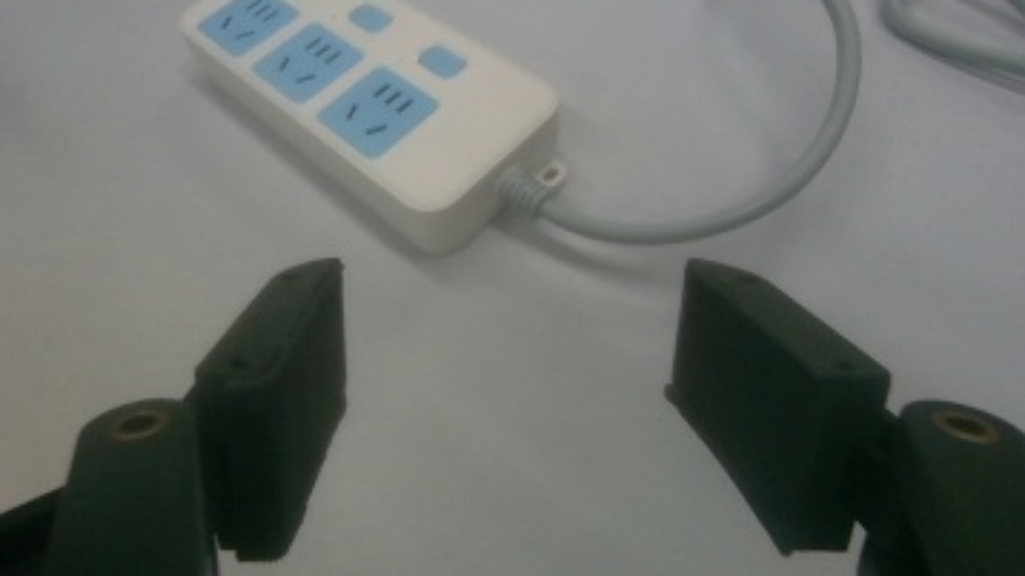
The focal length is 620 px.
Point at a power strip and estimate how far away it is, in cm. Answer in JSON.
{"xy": [419, 116], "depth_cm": 22.3}
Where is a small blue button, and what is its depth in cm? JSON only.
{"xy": [442, 61], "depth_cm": 23.6}
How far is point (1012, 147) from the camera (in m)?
0.227
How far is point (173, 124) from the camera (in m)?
0.276
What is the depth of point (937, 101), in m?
0.240
